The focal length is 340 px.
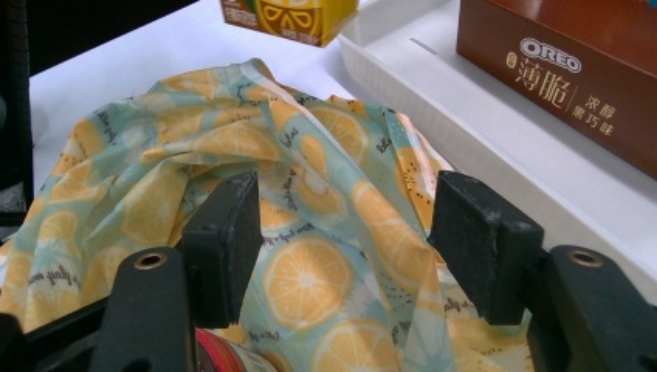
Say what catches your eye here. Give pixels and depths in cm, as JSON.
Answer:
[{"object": "lemon-print bag", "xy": [310, 279], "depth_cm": 19.2}]

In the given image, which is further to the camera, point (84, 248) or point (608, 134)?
point (608, 134)

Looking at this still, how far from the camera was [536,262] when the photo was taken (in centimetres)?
6.8

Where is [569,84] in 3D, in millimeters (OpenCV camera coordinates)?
(144, -60, 199)

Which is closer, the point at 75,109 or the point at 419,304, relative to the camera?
the point at 419,304

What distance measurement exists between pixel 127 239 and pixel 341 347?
136 millimetres

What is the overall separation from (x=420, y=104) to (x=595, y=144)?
110 mm

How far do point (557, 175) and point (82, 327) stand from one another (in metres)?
0.230

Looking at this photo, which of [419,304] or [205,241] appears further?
[419,304]

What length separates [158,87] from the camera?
0.237 meters

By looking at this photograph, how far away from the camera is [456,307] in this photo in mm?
138

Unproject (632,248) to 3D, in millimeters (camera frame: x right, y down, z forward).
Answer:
(153, 32, 168)

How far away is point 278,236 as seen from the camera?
21.3cm

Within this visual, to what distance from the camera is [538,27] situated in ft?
0.651

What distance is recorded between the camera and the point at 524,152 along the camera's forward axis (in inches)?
8.39

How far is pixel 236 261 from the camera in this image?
74 millimetres

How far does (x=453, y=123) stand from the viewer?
0.633ft

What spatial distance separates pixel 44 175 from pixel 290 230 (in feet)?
0.805
